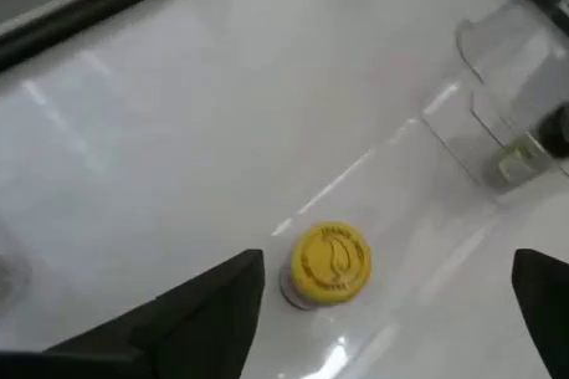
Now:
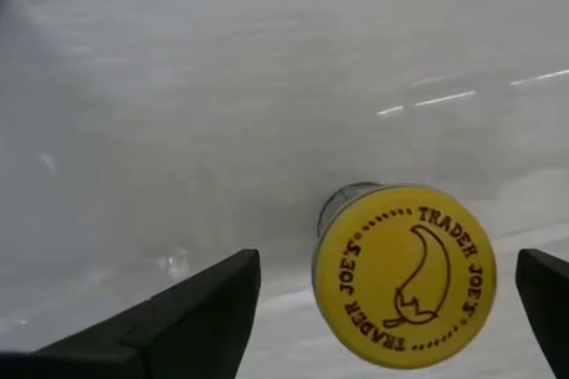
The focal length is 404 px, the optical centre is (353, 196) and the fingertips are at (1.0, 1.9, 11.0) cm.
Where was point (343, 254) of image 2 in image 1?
[301, 255]
